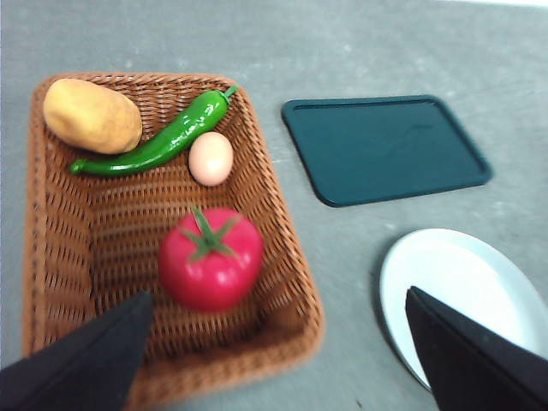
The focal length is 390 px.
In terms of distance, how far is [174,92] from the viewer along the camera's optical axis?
403mm

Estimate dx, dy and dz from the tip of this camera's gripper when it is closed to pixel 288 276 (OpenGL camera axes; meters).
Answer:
(0.006, -0.028, -0.194)

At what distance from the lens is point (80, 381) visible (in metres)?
0.086

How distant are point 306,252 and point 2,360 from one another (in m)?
0.264

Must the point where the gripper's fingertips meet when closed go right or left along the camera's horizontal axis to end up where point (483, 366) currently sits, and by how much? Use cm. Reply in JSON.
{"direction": "right", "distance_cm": 4.2}

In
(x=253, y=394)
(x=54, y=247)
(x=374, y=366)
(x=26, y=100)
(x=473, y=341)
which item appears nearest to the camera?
(x=473, y=341)

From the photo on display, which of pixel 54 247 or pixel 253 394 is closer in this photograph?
pixel 54 247

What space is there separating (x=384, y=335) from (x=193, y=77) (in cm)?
31.9

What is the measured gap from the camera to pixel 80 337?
9.2 cm

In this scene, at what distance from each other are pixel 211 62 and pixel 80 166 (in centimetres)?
25.9

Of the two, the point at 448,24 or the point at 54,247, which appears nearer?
the point at 54,247

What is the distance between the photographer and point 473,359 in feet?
0.282

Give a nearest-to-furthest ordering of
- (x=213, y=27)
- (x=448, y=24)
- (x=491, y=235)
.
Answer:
(x=491, y=235)
(x=213, y=27)
(x=448, y=24)

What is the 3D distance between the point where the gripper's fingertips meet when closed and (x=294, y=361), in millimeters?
170

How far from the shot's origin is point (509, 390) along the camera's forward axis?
7.5 cm

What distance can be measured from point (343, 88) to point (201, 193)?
0.953 ft

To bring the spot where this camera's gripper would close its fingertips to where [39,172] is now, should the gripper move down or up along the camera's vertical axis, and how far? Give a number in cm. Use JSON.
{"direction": "up", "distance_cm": 5.6}

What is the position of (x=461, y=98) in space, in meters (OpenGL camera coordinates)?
(0.289, 0.172, -0.627)

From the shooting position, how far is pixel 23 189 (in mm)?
358

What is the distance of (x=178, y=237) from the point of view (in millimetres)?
292

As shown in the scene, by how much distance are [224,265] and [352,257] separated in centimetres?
17.1

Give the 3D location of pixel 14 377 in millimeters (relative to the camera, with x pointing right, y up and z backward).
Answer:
(-52, -34, -76)

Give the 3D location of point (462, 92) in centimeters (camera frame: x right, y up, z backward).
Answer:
(29.8, 18.7, -64.0)

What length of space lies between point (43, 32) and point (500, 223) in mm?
614

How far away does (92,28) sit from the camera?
503mm

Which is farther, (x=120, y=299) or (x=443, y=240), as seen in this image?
(x=443, y=240)

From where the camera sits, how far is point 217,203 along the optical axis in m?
0.389
